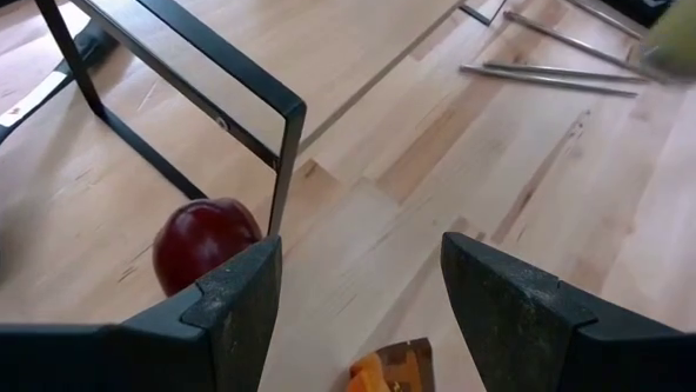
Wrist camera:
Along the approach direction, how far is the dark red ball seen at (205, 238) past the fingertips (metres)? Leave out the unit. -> 0.107
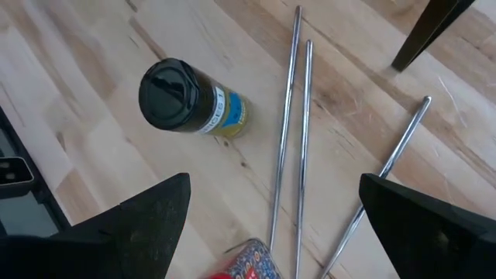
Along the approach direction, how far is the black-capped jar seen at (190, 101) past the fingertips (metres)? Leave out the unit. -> 0.052
